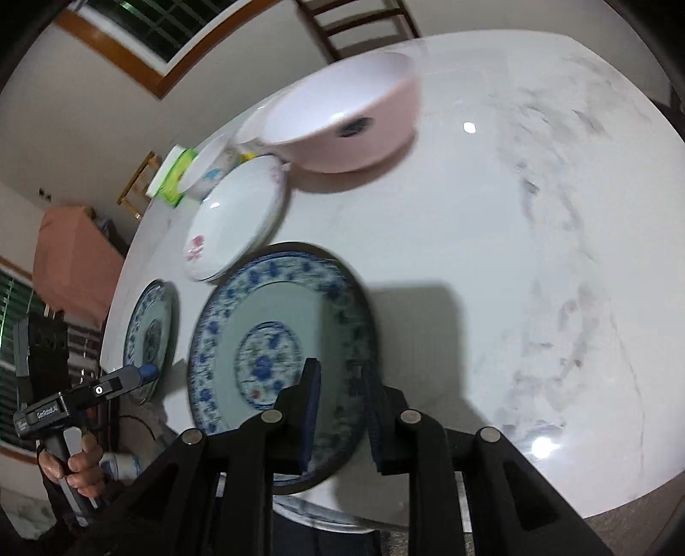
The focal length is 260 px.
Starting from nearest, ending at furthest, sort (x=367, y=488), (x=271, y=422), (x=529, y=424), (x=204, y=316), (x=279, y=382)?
(x=271, y=422), (x=529, y=424), (x=367, y=488), (x=279, y=382), (x=204, y=316)

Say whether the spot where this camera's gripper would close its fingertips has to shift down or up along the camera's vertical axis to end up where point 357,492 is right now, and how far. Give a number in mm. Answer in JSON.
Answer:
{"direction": "down", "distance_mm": 91}

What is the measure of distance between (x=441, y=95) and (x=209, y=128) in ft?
4.37

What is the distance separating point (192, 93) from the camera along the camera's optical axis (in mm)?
846

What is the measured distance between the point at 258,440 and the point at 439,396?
110 mm

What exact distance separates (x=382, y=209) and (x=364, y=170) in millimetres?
57

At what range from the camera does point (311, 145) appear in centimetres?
15.9

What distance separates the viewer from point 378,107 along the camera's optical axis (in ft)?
0.44

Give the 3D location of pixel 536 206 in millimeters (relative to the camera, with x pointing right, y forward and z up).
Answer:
(141, 140, 64)

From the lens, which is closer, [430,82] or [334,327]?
[334,327]

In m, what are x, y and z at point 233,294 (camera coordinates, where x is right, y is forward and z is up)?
(-0.098, 0.234, 0.001)

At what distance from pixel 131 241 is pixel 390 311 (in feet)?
9.59

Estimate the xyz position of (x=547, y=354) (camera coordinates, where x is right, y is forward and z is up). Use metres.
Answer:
(0.120, 0.113, -0.033)

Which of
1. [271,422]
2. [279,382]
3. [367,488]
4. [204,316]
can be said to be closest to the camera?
[271,422]

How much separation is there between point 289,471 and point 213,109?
4.788 ft

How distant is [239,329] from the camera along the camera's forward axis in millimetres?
225

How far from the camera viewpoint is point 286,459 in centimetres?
6.5

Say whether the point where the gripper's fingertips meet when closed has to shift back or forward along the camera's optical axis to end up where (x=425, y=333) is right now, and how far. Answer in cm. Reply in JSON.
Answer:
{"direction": "forward", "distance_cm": 2.6}

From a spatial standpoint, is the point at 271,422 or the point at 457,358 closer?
the point at 271,422

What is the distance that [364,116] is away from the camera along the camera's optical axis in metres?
0.14

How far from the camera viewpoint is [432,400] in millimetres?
139

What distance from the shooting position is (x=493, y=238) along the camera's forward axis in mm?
151

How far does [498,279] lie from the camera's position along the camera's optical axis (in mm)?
142

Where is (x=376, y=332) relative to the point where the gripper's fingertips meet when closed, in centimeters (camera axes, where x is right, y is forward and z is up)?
(2.0, 1.6, 1.6)

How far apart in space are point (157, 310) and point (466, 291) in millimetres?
406

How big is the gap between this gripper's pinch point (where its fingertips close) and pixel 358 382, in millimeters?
29

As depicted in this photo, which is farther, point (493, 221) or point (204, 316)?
point (204, 316)
